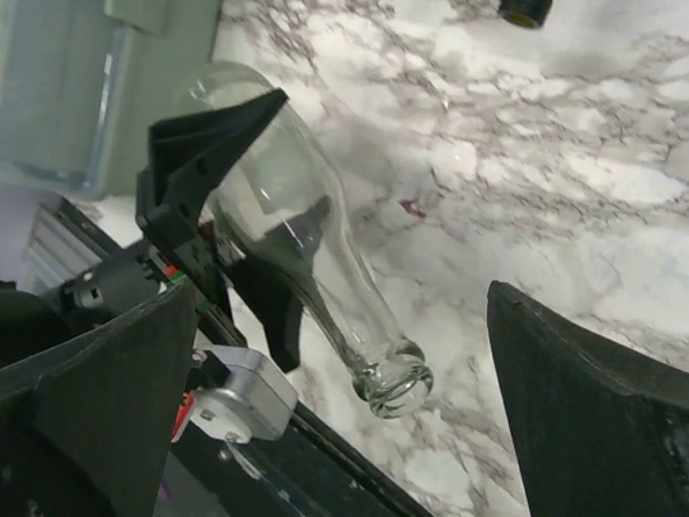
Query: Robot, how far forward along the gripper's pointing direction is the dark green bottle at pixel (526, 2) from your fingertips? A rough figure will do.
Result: Close to 21cm.
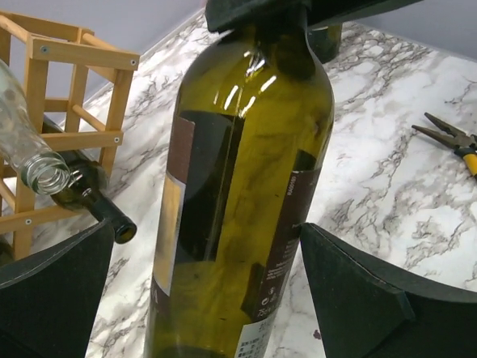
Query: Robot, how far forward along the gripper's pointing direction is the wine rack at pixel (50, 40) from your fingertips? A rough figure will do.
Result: Close to 23cm.
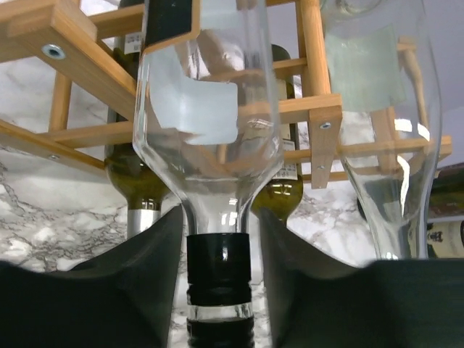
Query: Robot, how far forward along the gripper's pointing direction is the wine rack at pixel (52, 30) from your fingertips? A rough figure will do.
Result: Close to 2cm.
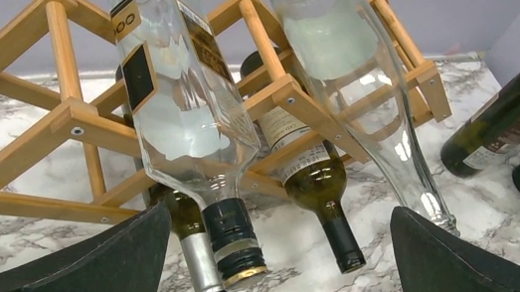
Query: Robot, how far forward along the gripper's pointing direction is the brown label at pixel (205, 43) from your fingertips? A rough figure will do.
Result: Close to 18cm.
